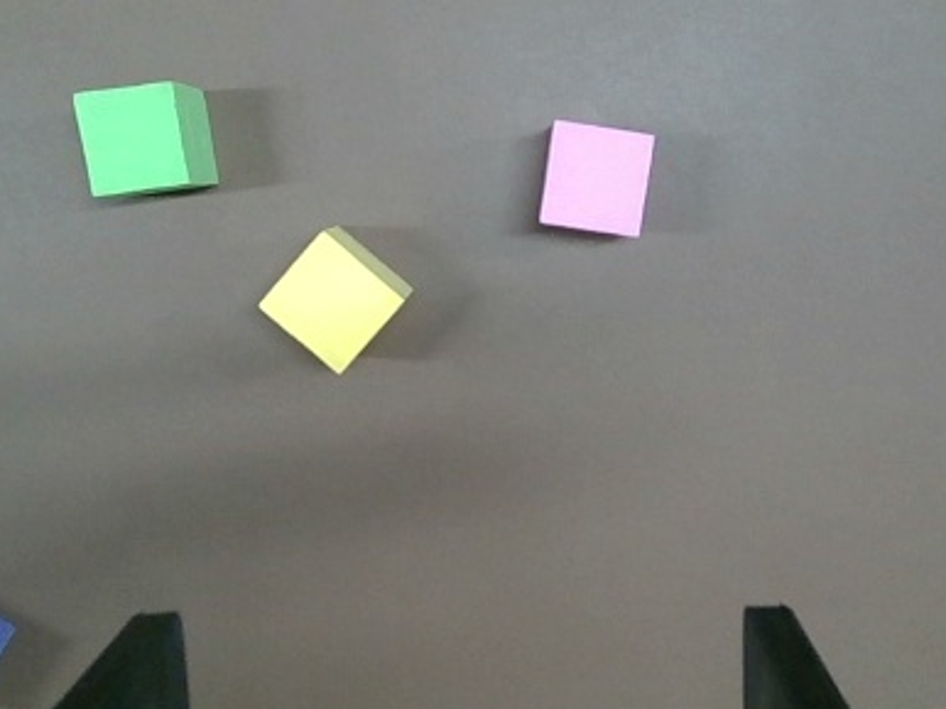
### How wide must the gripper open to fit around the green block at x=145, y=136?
Roughly 7.3 cm

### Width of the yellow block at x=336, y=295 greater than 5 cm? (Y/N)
Y

